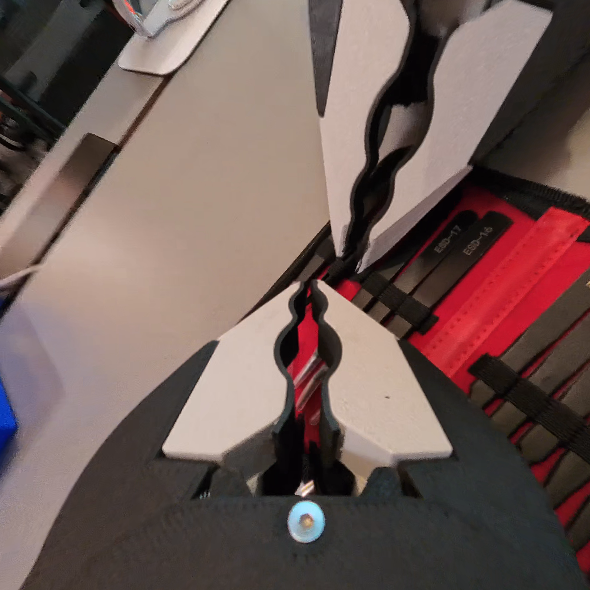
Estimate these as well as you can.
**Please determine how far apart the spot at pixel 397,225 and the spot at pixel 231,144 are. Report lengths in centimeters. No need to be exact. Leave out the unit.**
19

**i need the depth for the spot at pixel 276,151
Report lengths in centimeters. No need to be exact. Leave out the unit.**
23

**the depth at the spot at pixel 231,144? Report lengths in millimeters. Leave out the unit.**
259

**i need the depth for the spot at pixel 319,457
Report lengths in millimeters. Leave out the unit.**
130

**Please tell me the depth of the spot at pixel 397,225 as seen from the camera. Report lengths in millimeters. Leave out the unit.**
129

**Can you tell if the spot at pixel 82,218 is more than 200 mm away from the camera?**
Yes.

